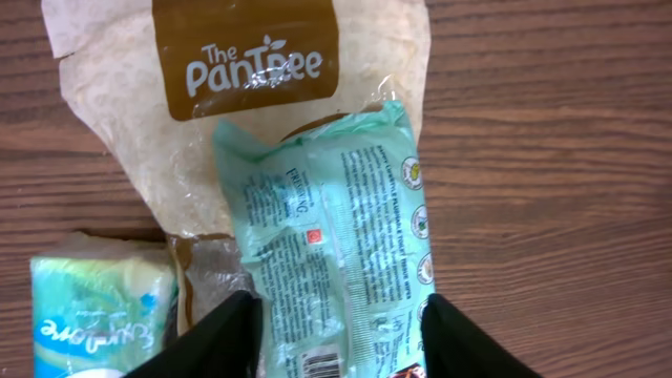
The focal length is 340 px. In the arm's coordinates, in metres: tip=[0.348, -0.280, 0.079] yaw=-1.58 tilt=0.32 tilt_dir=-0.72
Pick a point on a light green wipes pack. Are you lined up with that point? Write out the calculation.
Light green wipes pack: at (326, 194)
Spot straight below the gripper: (315, 260)
Gap right in the image ≈ 0.004 m
Gap up in the image ≈ 0.024 m
Image right, in the arm's axes = (cos(yaw), sin(yaw)) = (cos(-1.58), sin(-1.58)) = (-0.009, -1.000)
Image up, in the arm's axes = (-sin(yaw), cos(yaw)) = (1.000, -0.009)
Move = gap right × image right + gap up × image up = 0.004 × (-0.009, -1.000) + 0.024 × (1.000, -0.009) = (0.024, -0.004) m
Goal = tip + move = (0.348, -0.280) + (0.024, -0.004) = (0.372, -0.284) m
Length of the move = √(0.024² + (-0.004)²) = 0.024 m
Lined up (within 0.02 m)? 0.024 ≥ 0.02, so no
